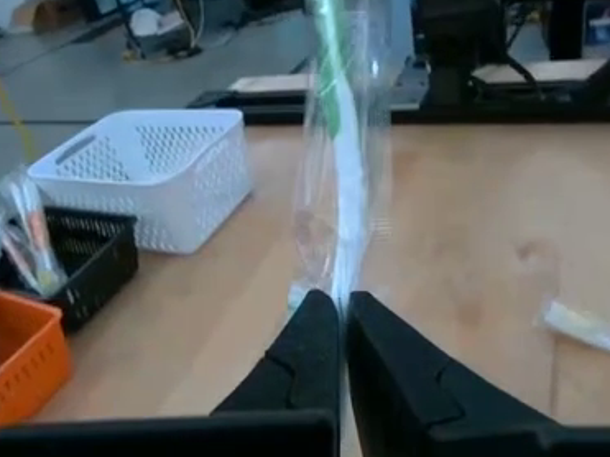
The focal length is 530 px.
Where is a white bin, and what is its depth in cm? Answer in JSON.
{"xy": [153, 165], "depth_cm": 63.6}
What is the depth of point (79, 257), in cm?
52.9
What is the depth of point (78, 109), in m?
3.800
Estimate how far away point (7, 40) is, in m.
6.129
